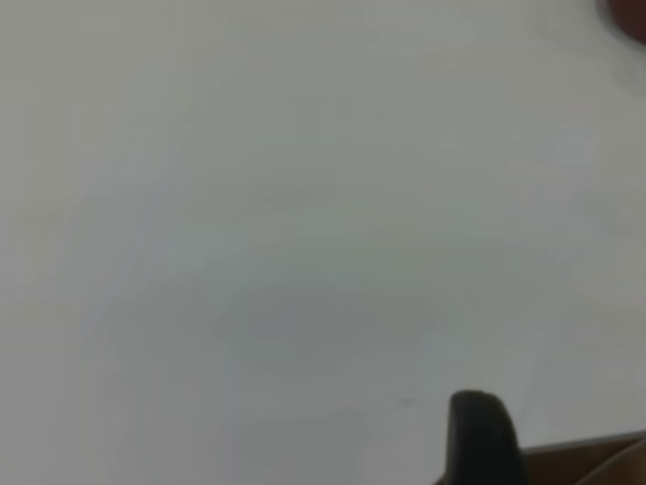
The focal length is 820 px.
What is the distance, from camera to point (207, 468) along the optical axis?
0.470 m

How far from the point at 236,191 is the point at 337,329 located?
11.9 centimetres

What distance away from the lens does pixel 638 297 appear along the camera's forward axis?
50.9cm

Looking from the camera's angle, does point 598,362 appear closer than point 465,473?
No

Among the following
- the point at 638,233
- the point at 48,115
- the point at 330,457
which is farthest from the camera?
the point at 48,115

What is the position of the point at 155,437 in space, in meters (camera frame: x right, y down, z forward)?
(-0.097, 0.114, 0.478)

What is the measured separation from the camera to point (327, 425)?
0.478m

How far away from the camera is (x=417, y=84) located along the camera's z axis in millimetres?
586

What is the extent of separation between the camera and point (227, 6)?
62.2 centimetres

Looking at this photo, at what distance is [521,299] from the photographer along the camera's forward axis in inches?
20.09

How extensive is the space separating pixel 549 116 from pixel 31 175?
356 mm

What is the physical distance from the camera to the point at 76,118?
58.0 cm

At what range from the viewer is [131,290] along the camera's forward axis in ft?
1.707

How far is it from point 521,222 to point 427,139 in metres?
0.087

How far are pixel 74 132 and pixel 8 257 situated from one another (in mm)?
99

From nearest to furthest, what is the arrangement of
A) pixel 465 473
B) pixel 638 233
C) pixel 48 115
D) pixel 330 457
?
pixel 465 473 < pixel 330 457 < pixel 638 233 < pixel 48 115

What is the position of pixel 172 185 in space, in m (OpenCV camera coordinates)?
(-0.101, -0.039, 0.554)

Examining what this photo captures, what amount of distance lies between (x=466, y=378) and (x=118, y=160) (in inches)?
10.81

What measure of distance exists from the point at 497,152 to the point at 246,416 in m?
0.245

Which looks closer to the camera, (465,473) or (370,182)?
(465,473)

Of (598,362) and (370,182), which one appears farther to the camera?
(370,182)

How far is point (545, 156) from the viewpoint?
0.557m

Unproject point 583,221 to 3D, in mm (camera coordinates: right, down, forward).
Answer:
(171, -14, 534)
